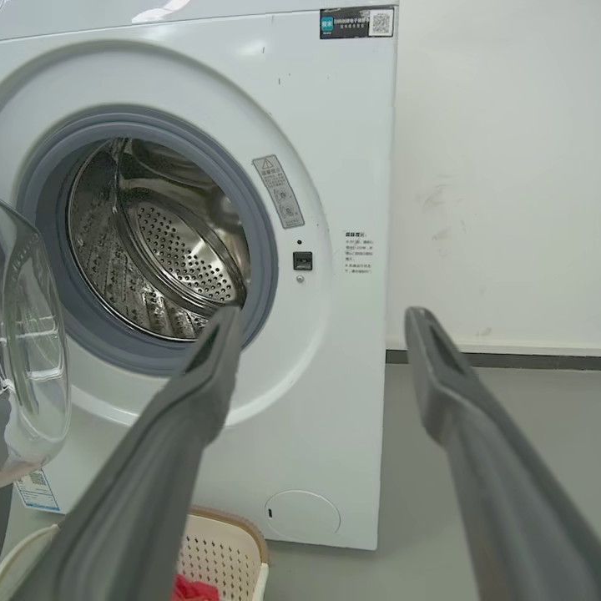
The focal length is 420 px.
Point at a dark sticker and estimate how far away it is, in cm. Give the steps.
Position in the image: (342, 22)
Endpoints: (319, 24), (393, 21)
Size in the image = sqrt((393 - 319)^2 + (24 - 21)^2) = 74 px
True size ≈ 6.8 cm
Depth = focal length * true size / size in the image = 420 * 6.8 / 74 = 38.6 cm
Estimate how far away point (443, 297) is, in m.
1.092
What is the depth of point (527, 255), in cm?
101.8
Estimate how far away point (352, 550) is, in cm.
67.1
